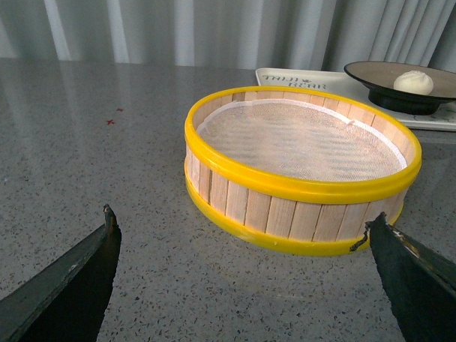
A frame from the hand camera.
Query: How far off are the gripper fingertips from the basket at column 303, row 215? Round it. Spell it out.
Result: thirteen centimetres
